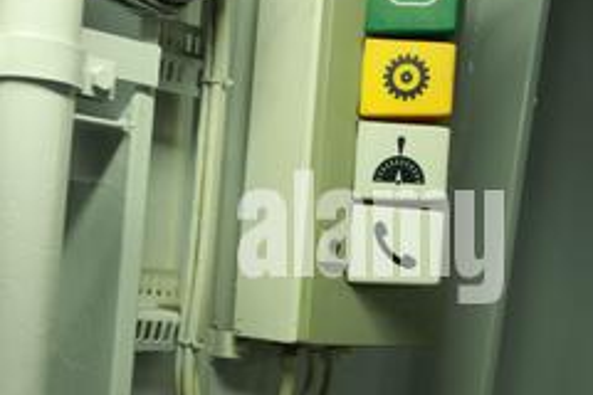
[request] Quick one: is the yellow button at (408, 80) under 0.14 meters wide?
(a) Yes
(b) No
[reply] a
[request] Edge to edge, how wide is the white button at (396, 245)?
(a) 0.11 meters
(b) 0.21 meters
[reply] a
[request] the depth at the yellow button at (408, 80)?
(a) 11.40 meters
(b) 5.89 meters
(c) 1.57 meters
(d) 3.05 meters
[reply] c
